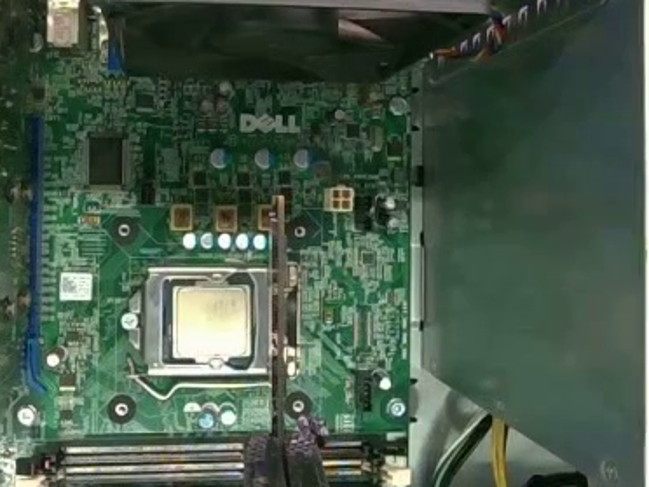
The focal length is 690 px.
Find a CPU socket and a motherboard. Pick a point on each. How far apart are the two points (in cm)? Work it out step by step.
CPU socket: pixel (203, 316), depth ≈ 29.0 cm
Motherboard: pixel (60, 302), depth ≈ 29.0 cm
Gap across the image ≈ 6.0 cm
Depth gap = 29.0 - 29.0 = 0.0 cm
Straight-line distance = sqrt(gap across the image^2 + depth gap^2) = sqrt(6.0^2 + 0.0^2) = 6.0 cm
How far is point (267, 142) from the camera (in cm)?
30.1
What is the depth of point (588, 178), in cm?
19.0
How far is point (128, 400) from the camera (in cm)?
29.1
